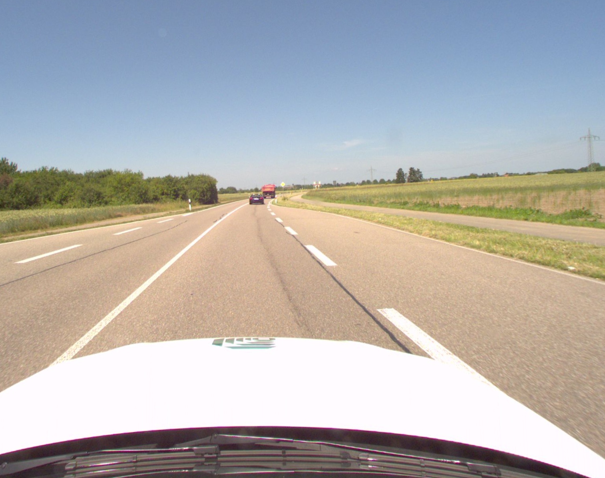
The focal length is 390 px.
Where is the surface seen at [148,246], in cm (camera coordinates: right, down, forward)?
(-451, 24, 1082)

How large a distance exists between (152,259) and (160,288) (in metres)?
2.74

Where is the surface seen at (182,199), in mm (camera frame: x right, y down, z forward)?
(-20027, -6325, 61145)

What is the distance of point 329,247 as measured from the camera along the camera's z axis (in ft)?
35.7

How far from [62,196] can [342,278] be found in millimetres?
53756

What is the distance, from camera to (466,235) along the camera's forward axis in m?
14.1

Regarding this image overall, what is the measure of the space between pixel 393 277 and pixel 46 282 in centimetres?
607

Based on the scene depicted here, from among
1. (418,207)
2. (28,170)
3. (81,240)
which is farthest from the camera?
(28,170)

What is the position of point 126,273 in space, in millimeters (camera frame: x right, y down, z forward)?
(-3402, 680, 7102)

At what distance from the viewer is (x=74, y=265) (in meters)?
7.88

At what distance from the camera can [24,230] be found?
23.3 meters

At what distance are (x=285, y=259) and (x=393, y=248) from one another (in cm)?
317

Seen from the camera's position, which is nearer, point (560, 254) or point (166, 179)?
point (560, 254)

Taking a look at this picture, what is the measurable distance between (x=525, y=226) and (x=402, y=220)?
211 inches

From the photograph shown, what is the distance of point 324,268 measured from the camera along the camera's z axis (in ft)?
26.8

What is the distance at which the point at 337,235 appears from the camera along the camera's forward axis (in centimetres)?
1365

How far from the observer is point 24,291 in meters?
5.64

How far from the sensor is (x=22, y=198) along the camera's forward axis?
45536 millimetres

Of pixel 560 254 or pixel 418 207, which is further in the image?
pixel 418 207

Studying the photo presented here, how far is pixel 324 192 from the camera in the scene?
65294 mm

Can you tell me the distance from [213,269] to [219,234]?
657cm

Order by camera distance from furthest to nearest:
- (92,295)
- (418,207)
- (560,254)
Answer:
(418,207), (560,254), (92,295)

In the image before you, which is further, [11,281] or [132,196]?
[132,196]
